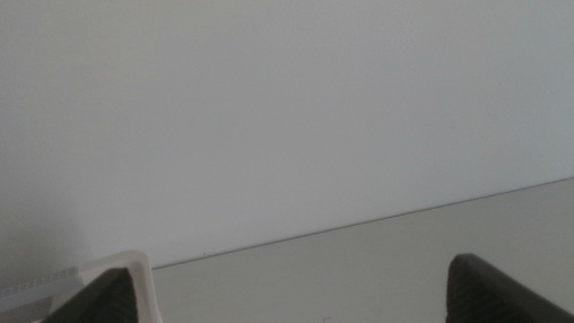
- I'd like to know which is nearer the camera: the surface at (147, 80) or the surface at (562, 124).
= surface at (147, 80)
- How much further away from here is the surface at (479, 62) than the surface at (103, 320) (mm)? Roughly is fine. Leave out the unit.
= 405
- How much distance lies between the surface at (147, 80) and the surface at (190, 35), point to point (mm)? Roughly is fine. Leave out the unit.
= 56
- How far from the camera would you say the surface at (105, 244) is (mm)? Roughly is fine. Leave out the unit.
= 547
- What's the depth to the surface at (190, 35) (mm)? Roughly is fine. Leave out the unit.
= 435
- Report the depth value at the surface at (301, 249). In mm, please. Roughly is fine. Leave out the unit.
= 588
